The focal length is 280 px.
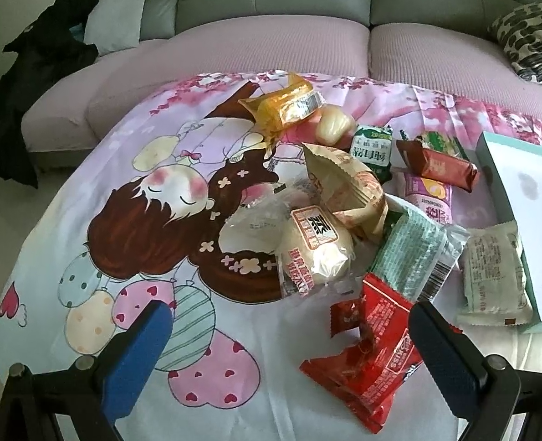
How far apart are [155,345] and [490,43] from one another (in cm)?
101.6

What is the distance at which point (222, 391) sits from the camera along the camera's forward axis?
0.164m

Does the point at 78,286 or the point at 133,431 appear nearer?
the point at 133,431

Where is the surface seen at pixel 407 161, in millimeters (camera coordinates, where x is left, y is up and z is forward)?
(-125, 55, 232)

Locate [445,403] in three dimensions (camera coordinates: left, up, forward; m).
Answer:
(-0.117, -0.126, 0.133)

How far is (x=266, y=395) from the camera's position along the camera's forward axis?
0.160m

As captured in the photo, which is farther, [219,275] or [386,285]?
[219,275]

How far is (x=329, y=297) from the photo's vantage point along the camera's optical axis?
191 mm

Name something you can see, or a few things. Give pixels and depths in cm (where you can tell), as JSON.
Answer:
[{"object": "cartoon-print cloth", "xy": [143, 201], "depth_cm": 27.9}, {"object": "green-white packet", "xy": [415, 256], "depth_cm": 16.3}, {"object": "red packet", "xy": [374, 359], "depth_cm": 12.9}, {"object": "pale packet", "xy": [493, 274], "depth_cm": 15.9}, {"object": "clear-wrapped bun", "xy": [313, 249]}]

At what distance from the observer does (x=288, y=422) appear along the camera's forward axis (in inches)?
5.79

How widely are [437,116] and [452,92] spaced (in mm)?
141

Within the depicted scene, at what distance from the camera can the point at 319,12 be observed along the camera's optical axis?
2.505ft

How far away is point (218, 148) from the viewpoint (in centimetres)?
31.1

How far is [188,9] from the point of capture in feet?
2.876

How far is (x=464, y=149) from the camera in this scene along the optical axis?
0.274 metres

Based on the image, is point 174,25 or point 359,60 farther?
point 174,25

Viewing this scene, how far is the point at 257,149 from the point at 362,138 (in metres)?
0.116

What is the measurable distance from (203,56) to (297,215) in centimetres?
58.7
